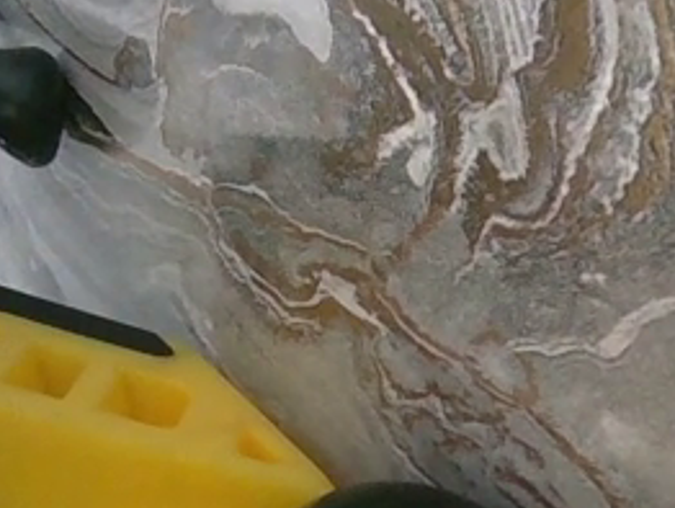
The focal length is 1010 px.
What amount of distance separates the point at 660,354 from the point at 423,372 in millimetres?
32

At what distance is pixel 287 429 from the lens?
0.136 metres

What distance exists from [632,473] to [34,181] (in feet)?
0.384

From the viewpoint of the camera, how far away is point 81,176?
161mm

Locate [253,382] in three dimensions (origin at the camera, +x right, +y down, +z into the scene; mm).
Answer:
(-11, 17, 139)

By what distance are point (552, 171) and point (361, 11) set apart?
0.028m

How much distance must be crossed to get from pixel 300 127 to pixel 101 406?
0.142ft

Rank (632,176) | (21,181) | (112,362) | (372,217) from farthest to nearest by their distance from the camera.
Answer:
(21,181) > (112,362) > (372,217) > (632,176)

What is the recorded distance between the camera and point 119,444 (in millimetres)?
124

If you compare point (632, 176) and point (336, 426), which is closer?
point (632, 176)

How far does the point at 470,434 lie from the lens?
10.7cm

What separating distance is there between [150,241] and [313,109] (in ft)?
0.149

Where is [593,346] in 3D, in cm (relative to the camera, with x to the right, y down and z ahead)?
(2.4, 0.8, 9.1)

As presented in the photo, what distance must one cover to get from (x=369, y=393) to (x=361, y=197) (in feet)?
0.078

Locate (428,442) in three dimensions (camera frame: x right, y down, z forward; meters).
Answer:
(0.010, 0.021, 0.113)

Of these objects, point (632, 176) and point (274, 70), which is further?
point (274, 70)

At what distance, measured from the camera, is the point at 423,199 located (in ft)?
0.342

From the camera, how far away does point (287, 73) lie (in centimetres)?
11.7

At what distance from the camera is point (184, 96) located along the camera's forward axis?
0.440 feet

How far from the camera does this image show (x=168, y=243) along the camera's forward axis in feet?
0.482

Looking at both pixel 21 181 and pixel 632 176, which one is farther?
pixel 21 181

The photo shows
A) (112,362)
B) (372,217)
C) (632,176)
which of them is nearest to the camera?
(632,176)

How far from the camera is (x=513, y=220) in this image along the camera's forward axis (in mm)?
95
